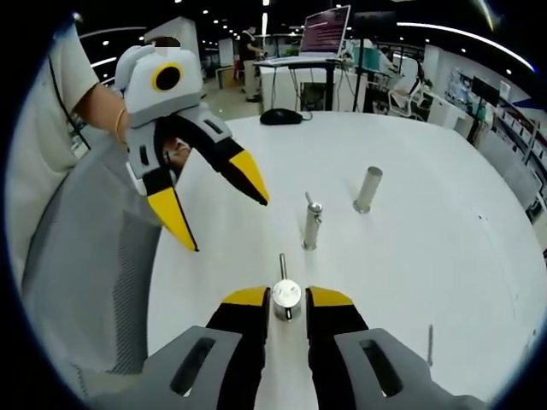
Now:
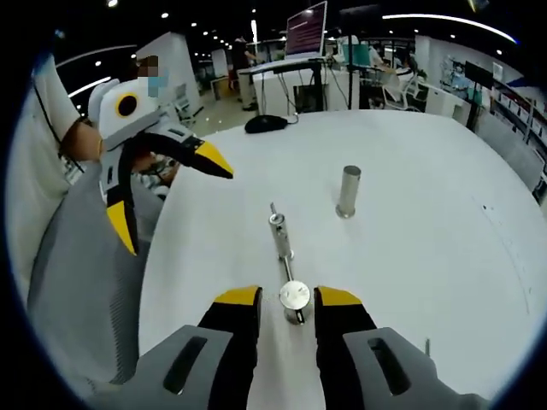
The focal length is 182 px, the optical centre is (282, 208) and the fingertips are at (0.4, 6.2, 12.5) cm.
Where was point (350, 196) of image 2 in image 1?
[368, 194]
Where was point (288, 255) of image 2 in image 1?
[313, 243]
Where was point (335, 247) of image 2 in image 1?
[353, 239]
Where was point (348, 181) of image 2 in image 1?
[369, 181]
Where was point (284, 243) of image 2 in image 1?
[312, 231]
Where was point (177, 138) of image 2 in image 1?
[212, 135]
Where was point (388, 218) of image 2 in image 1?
[398, 217]
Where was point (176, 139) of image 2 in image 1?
[211, 136]
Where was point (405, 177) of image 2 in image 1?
[413, 182]
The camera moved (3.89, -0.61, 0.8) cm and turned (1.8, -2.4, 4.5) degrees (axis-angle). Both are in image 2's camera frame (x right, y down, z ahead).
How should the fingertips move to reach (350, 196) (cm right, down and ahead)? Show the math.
Match in image 1: (368, 194)
Lens distortion: too large to triangulate
Depth by eye ≈ 19.1 cm
Right of the camera ≈ 7.6 cm
Down from the camera ≈ -1.4 cm
From the fingertips = (right, down, depth) − fingertips = (7.6, -1.4, 19.1) − (0.4, 6.2, 12.5) = (7.2, -7.6, 6.6) cm
Is that point where the fingertips would close? no
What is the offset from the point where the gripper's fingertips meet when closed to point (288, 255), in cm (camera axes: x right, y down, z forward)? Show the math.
Match in image 1: (313, 243)
Lens distortion: small
With the camera's turn undone = (313, 243) rotated by (-1.8, 2.4, -4.5) degrees = (324, 246)
Disparity in x = 324 − 288 = 36 px
Pixels from centre = 324 − 282 = 42 px
Depth = (focal length × move right − pixels from centre × move ahead) ÷ disparity = (182 × 3.89 − 42 × 0.8) ÷ 36 = (707.98 − 33.6) ÷ 36 = 674.38 ÷ 36 = 18.7 cm
Right of the camera ≈ 0.7 cm
Down from the camera ≈ 5.0 cm
From the fingertips = (right, down, depth) − fingertips = (0.7, 5.0, 18.7) − (0.4, 6.2, 12.5) = (0.3, -1.2, 6.2) cm
Is that point where the fingertips would close? no
